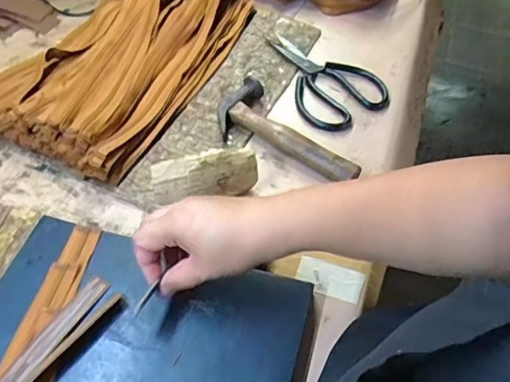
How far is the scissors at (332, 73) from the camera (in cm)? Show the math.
Edges: (268, 43), (388, 91)
Real size parallel to the image plane ≈ 18.5 cm
Size in pixels = √((388 − 268)² + (91 − 43)²) = 129 px
Focal length ≈ 480 px
Depth = focal length × real size / size in pixels = 480 × 18.5 / 129 = 68.8 cm
